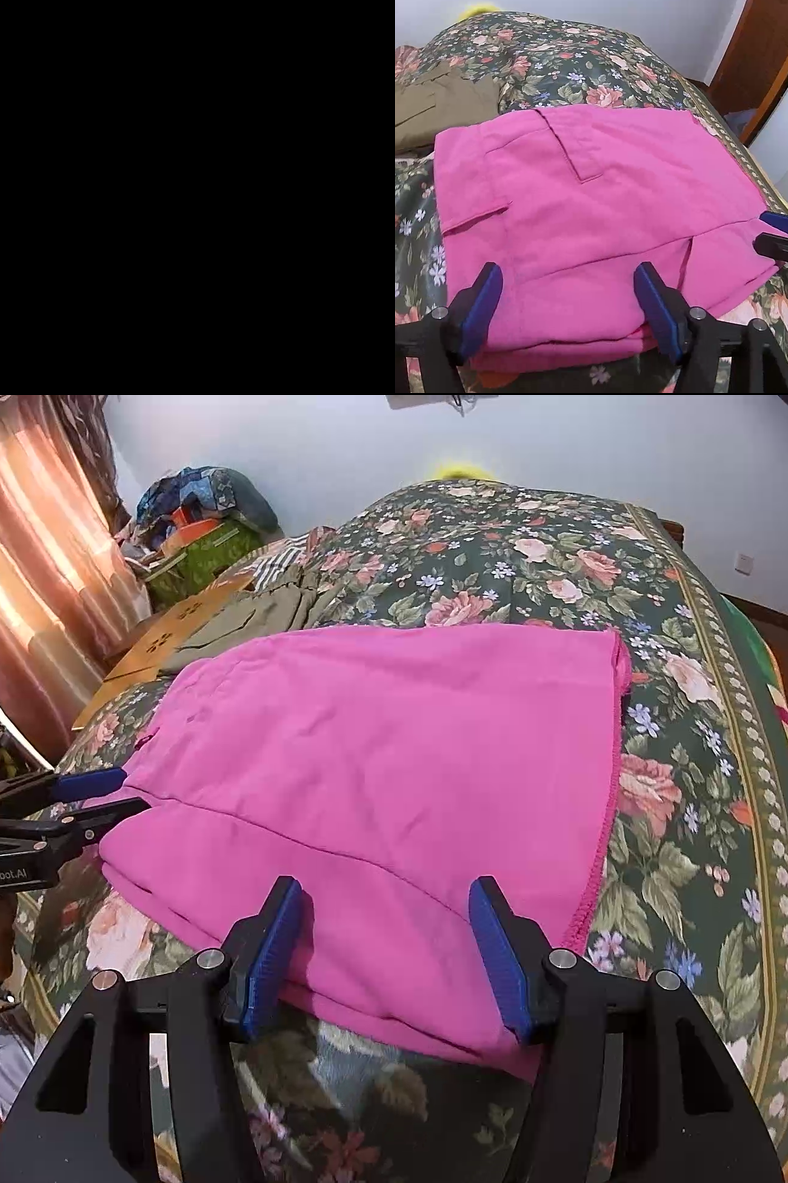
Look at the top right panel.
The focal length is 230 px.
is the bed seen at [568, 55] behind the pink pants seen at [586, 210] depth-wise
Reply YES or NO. YES.
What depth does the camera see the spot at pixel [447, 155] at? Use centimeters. Approximately 15.0 cm.
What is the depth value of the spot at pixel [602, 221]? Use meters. Roughly 0.127 m.
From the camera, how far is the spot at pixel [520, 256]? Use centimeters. I'd say 10.9 cm.
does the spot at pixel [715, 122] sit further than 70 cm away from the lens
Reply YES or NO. NO.
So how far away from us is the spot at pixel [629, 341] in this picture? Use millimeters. 88 mm, roughly.
